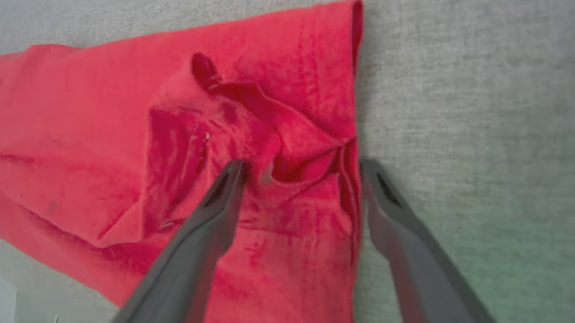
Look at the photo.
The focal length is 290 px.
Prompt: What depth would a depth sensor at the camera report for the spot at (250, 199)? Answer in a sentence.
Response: The spot at (250, 199) sits about 0.110 m away.

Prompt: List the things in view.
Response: Red fabric, grey surface, gripper fingers

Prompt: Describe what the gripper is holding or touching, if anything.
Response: The gripper's fingers appear to be at the edge of the red fabric.

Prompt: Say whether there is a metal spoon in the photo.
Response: No, there is no metal spoon in view.

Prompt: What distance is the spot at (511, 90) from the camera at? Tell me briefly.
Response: Depth: 0.077 m.

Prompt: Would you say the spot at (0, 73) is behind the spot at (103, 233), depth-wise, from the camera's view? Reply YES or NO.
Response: YES.

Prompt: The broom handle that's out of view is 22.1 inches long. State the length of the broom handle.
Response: 22.1 inches

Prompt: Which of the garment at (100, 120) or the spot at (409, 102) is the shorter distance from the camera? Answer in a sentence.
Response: I'd say the spot at (409, 102).

